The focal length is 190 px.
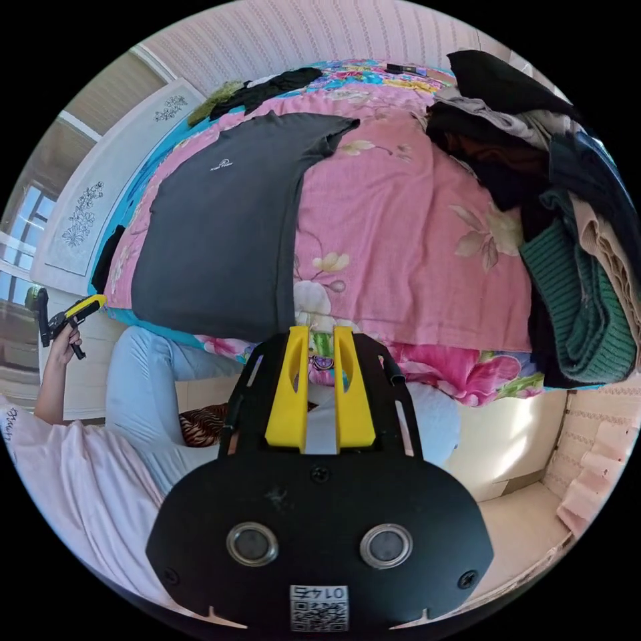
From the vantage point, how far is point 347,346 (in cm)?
9.8

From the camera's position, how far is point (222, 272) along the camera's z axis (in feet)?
0.793

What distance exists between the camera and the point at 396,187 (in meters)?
0.188

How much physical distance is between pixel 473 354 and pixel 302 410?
21.2 centimetres

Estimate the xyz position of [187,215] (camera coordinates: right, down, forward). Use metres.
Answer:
(-0.271, -0.225, 0.278)

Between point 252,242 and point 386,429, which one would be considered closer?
point 386,429

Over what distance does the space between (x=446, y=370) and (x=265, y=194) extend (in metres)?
0.330

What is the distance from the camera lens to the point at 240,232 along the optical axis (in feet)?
0.769

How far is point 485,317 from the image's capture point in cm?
16.5

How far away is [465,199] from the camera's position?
0.554ft

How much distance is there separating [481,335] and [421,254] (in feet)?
0.381

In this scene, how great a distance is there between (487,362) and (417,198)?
21.5cm

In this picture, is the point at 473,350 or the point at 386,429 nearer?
the point at 386,429

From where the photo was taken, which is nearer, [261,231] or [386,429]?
[386,429]

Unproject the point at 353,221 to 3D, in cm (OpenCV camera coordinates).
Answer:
(3.7, -12.5, 19.8)

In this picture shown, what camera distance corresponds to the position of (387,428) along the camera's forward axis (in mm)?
61

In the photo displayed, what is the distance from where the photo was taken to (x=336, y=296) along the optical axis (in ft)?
0.650

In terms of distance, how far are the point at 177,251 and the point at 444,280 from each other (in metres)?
0.421

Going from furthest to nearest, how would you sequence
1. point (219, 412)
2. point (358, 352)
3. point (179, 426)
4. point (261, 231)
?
point (219, 412) → point (179, 426) → point (261, 231) → point (358, 352)

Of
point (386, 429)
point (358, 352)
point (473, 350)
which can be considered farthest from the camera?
point (473, 350)

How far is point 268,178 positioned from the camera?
0.734 feet

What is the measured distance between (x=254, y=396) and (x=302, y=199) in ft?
0.821

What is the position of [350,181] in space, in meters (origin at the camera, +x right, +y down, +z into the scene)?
(0.038, -0.194, 0.204)
